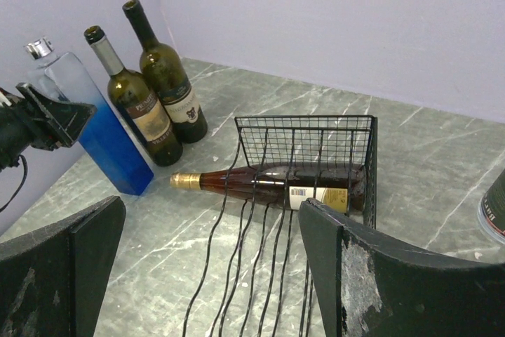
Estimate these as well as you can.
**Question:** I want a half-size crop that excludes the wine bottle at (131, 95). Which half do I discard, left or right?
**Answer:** left

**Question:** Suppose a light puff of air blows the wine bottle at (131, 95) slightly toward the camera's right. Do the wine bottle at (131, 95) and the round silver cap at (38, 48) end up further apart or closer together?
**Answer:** further apart

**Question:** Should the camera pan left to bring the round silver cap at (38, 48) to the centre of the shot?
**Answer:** yes

